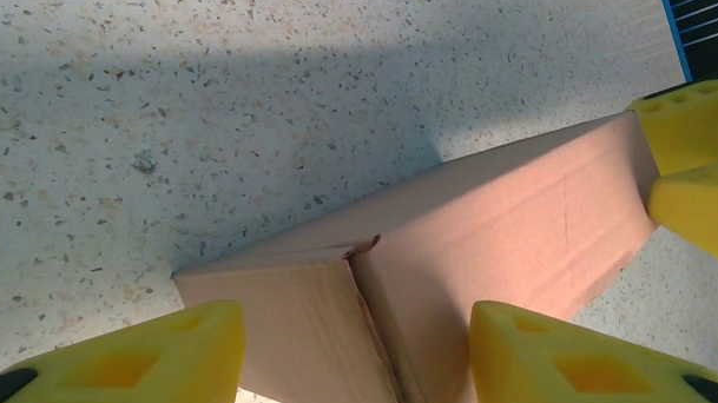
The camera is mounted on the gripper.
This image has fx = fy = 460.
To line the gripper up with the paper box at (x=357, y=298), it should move 0.0 in right and 0.3 in up.
